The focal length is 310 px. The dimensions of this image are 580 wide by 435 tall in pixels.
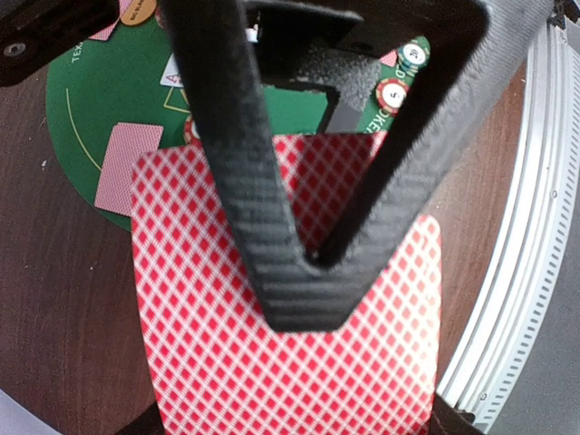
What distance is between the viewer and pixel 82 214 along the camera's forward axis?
0.274m

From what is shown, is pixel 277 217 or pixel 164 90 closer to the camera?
pixel 277 217

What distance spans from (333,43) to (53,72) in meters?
0.386

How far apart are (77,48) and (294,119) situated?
29.5cm

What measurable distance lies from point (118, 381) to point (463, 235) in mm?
421

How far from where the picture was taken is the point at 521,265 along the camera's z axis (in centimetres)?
29.9

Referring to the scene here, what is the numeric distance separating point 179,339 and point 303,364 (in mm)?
25

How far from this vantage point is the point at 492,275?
11.76 inches

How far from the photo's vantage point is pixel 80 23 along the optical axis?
0.061 m

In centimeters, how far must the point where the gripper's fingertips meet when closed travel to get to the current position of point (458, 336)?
28.2

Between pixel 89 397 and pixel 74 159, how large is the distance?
287mm

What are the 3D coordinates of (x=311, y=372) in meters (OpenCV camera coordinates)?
(0.003, 0.029, 0.056)

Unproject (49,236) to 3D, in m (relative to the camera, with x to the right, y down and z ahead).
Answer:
(-0.286, 0.011, 0.271)

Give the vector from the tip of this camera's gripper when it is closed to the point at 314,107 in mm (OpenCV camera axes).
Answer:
(16, -169, 190)

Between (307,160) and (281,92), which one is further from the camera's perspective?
(281,92)

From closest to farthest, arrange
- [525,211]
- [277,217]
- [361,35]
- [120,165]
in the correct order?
1. [277,217]
2. [361,35]
3. [120,165]
4. [525,211]

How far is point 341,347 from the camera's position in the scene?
0.183 ft

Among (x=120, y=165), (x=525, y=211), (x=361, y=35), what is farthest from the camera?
(x=525, y=211)

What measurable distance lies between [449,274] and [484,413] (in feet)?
0.706

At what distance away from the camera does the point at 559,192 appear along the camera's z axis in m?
0.300

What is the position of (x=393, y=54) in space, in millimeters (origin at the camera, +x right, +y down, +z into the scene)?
(104, -186, 285)

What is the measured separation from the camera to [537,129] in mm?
299

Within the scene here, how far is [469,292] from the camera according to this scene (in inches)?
11.72

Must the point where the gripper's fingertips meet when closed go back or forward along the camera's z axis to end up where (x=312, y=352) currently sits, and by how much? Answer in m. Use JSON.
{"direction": "back", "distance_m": 0.037}

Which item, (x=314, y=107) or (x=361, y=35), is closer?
(x=361, y=35)

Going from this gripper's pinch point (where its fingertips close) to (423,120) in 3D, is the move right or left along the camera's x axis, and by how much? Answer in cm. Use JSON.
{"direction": "right", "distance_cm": 1.8}

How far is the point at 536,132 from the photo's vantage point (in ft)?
0.979
